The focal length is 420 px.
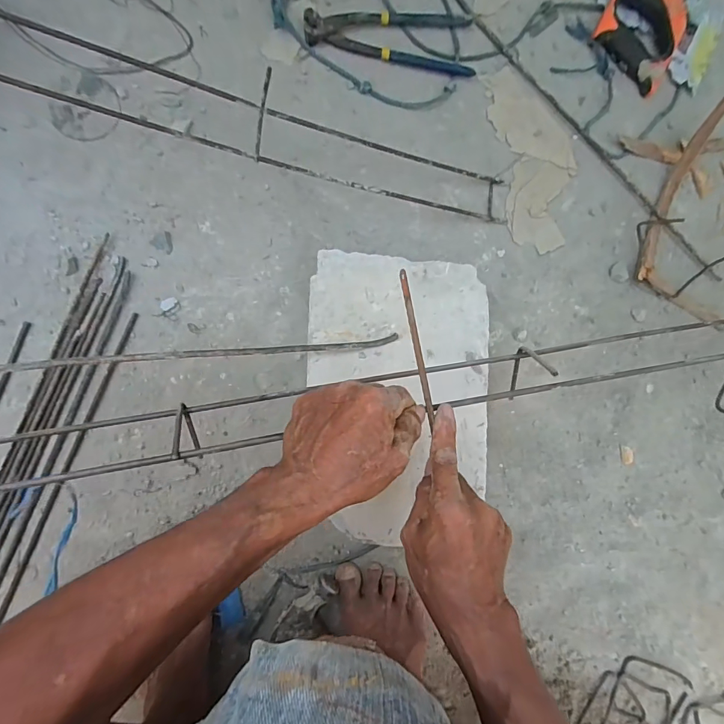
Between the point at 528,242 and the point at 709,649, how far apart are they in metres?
0.618

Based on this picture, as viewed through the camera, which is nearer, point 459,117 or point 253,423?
point 253,423

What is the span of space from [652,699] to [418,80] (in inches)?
34.68

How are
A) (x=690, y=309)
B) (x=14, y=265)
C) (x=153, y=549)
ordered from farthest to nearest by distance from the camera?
(x=690, y=309), (x=14, y=265), (x=153, y=549)

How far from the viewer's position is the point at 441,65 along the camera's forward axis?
56.8cm

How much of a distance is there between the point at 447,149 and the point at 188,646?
687 millimetres

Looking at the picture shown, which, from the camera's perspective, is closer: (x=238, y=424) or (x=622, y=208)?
(x=238, y=424)

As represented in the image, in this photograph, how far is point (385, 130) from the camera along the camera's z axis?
56.7 cm

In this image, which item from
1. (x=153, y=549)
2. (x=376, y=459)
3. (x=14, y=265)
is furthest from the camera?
(x=14, y=265)

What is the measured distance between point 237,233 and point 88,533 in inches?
15.42

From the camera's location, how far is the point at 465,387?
0.456 meters

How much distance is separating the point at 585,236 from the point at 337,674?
604mm

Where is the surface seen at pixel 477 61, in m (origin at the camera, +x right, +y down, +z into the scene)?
(0.156, -0.402, 0.580)

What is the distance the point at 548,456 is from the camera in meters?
0.534

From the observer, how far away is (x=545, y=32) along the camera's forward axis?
0.603 metres

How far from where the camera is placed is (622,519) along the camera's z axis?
539 mm

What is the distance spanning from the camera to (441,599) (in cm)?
27.1

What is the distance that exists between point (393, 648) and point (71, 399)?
0.466 m

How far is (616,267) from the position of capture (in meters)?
0.570

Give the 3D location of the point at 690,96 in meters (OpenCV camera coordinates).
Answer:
(0.477, -0.382, 0.605)

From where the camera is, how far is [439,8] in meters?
0.581

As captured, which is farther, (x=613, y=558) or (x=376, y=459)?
(x=613, y=558)

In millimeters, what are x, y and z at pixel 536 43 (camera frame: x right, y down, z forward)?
(245, -442, 599)
